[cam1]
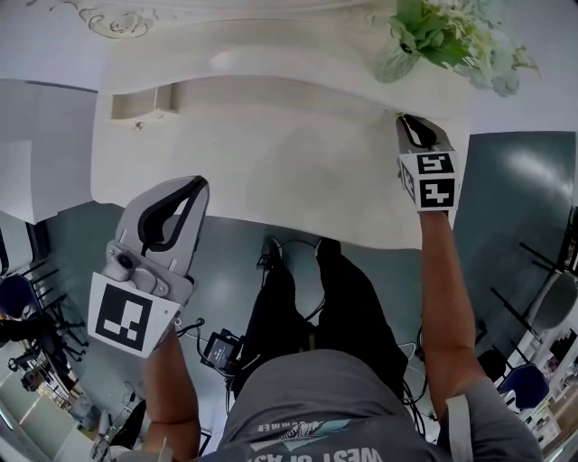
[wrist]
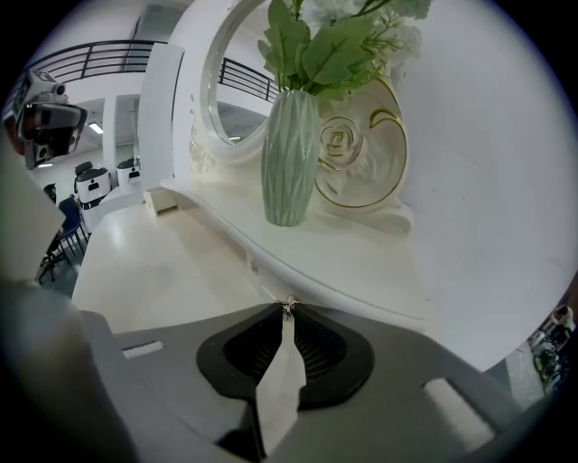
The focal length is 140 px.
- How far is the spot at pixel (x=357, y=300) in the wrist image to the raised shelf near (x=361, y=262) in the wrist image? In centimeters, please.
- 3.9 centimeters
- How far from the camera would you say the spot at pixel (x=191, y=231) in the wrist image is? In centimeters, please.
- 26.9 centimeters
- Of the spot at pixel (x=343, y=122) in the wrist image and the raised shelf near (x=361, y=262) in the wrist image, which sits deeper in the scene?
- the spot at pixel (x=343, y=122) in the wrist image
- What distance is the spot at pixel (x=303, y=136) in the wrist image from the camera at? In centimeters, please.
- 9.4 centimeters
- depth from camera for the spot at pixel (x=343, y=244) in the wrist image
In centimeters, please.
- 12.3 centimeters
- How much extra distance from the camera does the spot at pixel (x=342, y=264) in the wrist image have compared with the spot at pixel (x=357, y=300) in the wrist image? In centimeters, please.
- 2.7 centimeters
